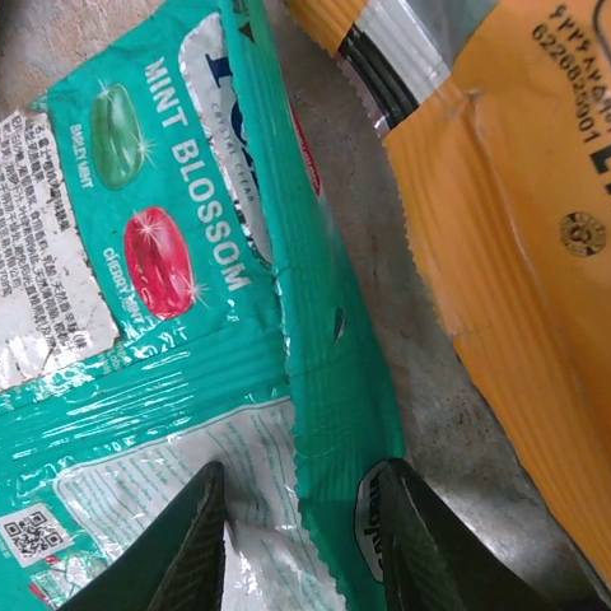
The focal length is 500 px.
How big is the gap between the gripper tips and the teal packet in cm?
About 4.9 centimeters
